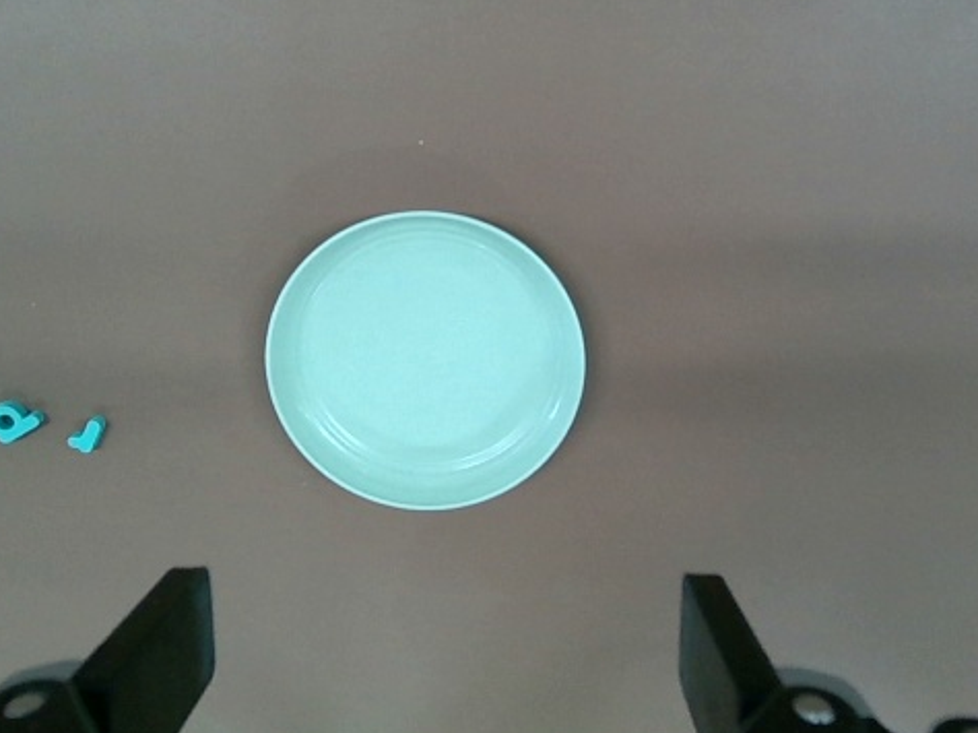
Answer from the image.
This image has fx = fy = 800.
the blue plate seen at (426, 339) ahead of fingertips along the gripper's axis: 35cm
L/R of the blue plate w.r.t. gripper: Left
